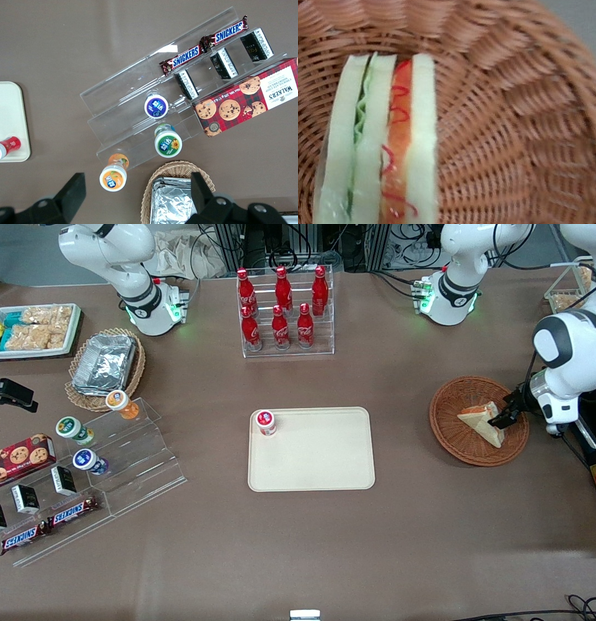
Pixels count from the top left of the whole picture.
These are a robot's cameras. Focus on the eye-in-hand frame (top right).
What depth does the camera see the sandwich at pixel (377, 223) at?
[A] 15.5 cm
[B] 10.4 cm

A

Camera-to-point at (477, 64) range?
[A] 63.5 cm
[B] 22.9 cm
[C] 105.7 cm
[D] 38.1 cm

B

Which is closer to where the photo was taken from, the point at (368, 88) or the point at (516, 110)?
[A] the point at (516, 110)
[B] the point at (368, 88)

B

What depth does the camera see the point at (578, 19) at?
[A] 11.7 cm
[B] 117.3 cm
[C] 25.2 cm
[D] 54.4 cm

C

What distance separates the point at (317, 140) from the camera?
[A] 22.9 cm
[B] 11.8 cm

A

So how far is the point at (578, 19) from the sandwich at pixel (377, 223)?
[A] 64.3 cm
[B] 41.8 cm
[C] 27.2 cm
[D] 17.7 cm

D

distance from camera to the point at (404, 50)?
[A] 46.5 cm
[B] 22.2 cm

B

